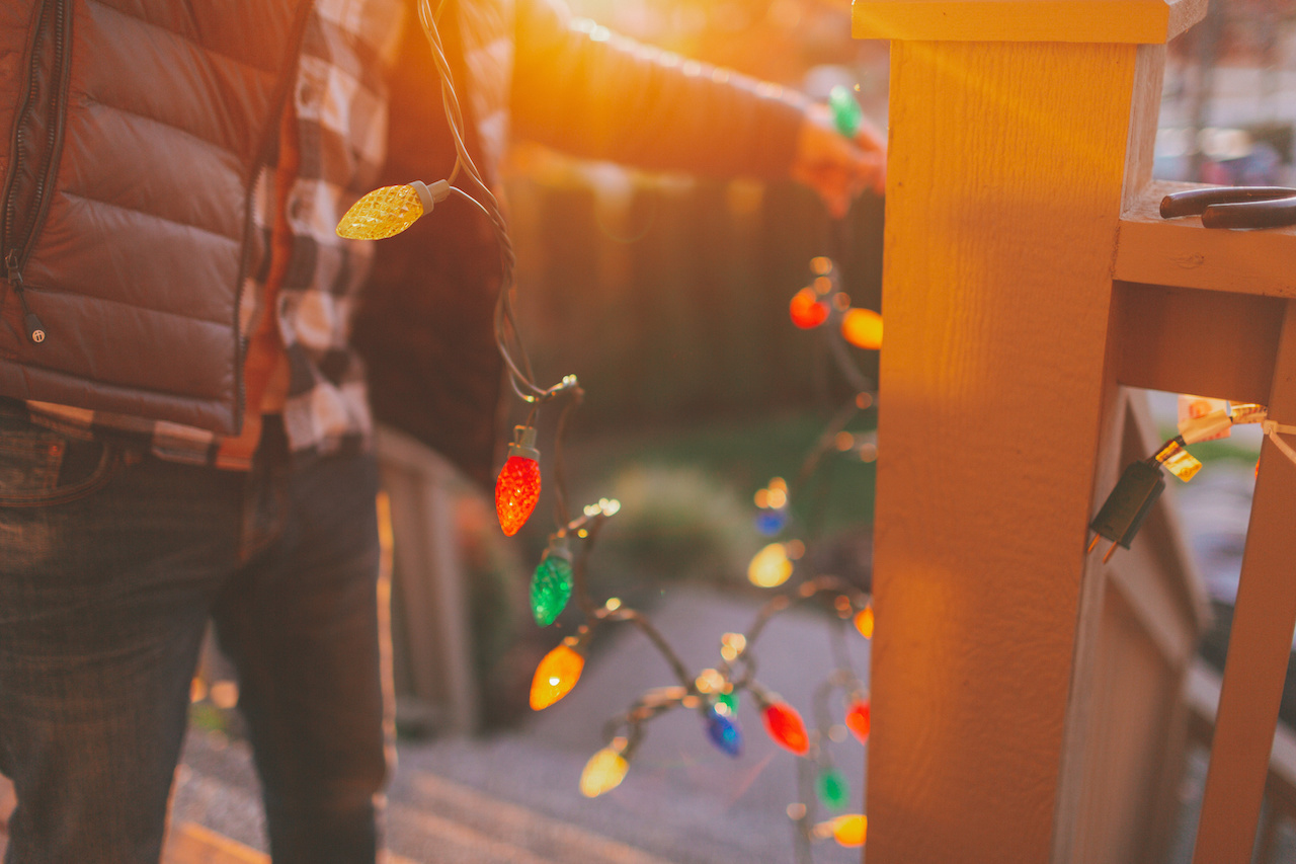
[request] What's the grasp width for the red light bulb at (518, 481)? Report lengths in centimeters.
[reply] About 2.2 centimeters.
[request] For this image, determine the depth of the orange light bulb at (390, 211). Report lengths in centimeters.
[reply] About 50.2 centimeters from the camera.
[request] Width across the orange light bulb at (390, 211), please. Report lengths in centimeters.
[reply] I'd say 2.2 centimeters.
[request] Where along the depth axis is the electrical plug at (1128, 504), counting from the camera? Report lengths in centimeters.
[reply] Roughly 53.9 centimeters from the viewpoint.
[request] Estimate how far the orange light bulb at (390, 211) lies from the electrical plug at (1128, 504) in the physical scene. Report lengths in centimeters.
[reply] It comes to 37.4 centimeters.
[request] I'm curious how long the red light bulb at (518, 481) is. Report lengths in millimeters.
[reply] Looks like 56 millimeters.
